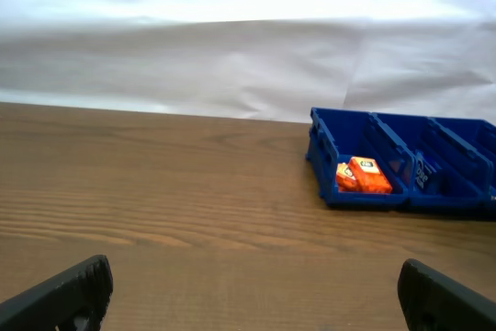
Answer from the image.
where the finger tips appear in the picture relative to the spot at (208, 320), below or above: above
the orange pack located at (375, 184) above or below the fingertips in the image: above
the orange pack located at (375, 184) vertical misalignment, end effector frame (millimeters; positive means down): 115
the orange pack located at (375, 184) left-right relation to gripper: right
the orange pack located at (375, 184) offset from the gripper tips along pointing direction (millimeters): 266
